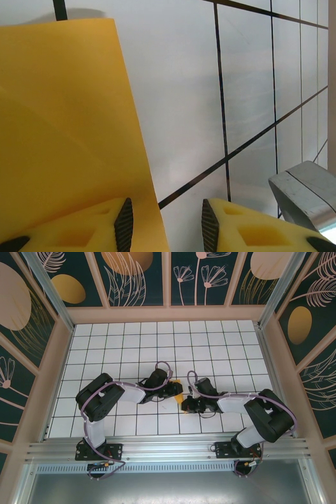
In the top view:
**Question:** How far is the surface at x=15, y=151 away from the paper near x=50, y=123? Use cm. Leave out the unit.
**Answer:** 1.2

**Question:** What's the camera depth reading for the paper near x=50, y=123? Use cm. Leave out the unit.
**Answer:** 7.5

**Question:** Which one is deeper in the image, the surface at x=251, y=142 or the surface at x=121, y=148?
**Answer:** surface at x=251, y=142

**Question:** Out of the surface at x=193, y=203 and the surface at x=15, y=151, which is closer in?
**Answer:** surface at x=15, y=151

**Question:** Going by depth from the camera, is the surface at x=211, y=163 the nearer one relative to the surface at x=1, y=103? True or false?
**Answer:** false

